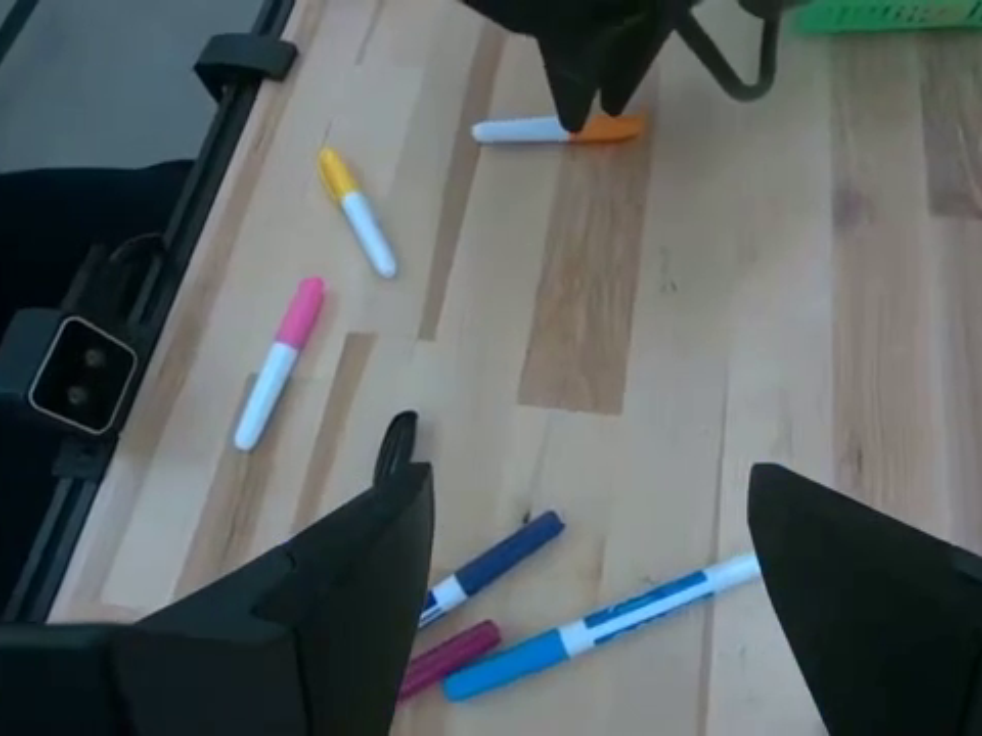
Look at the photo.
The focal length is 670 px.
Scanning this photo from top to bottom, which do you reach first, the orange-capped marker at (618,129) or the blue-capped marker at (477,573)?
Options: the orange-capped marker | the blue-capped marker
the orange-capped marker
A scan reads the image's pixels row by row starting from the top. Which does it reach first, the blue-capped marker at (477,573) or the orange-capped marker at (618,129)?
Options: the orange-capped marker | the blue-capped marker
the orange-capped marker
